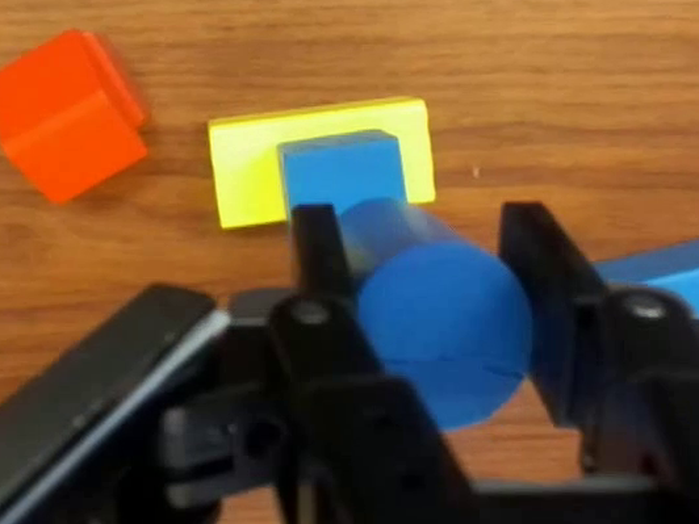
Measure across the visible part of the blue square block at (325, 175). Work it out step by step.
Real size ≈ 3.0 cm
Edge pixels: (282, 182), (400, 164)
Size in pixels = √((400 - 282)² + (182 - 164)²) = 119 px
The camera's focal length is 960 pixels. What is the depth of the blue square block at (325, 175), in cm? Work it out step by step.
Depth = focal length × real size / size in pixels = 960 × 3.0 / 119 = 24.2 cm
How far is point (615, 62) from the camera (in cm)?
30.4
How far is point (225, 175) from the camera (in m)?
0.27
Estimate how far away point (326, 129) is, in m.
0.27
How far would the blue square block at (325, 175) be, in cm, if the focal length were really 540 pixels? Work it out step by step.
Depth = focal length × real size / size in pixels = 540 × 3.0 / 119 = 13.6 cm
